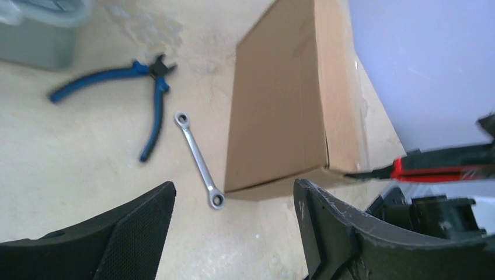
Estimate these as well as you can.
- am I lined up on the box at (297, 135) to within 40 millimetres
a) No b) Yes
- a
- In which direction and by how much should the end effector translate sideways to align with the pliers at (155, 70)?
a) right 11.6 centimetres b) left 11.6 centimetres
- b
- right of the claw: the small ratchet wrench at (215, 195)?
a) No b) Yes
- a
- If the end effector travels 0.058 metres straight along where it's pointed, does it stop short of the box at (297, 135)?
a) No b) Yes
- b
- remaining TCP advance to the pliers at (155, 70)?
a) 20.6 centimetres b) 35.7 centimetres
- a
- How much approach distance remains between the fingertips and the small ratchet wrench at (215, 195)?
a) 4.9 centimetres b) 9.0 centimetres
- b
